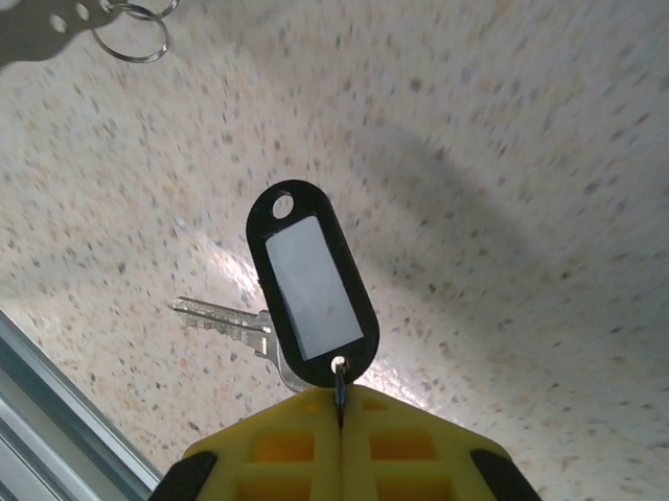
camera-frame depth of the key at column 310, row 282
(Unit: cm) approximately 9.2 centimeters
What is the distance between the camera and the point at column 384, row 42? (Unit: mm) approximately 134 millimeters
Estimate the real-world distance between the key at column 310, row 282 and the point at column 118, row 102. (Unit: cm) approximately 12.9 centimeters
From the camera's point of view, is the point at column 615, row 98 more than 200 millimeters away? no
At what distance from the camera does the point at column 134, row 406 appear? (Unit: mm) approximately 177 millimeters
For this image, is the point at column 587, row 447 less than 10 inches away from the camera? yes
